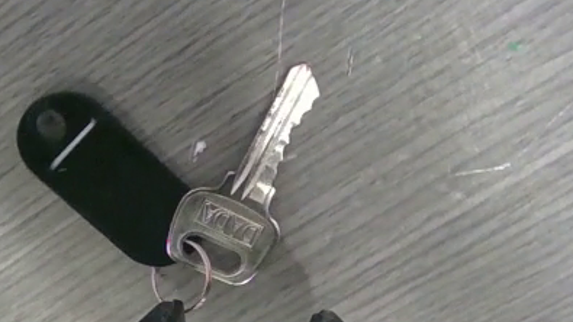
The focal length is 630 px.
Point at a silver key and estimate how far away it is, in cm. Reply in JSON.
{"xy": [224, 218], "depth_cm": 14.9}
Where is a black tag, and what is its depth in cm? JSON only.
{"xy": [81, 153], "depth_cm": 14.1}
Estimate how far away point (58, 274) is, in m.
0.16
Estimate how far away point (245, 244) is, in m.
0.15
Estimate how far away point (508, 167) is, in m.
0.14
